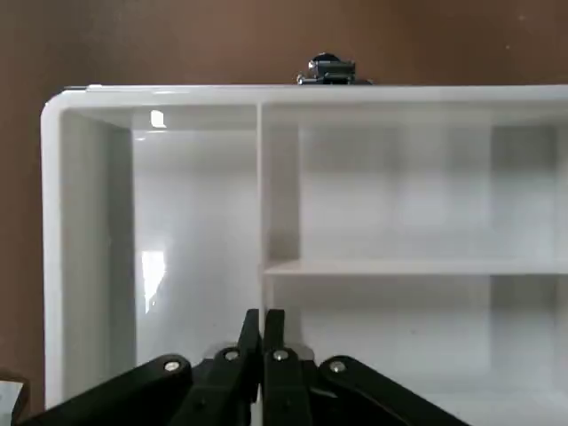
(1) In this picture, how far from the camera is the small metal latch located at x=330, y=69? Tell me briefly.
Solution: The distance from the camera to the small metal latch located at x=330, y=69 is 6.3 in.
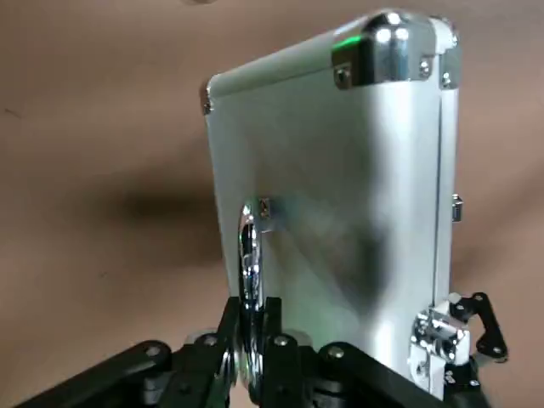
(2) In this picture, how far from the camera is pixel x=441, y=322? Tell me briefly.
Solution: The distance from the camera to pixel x=441, y=322 is 5.5 in.
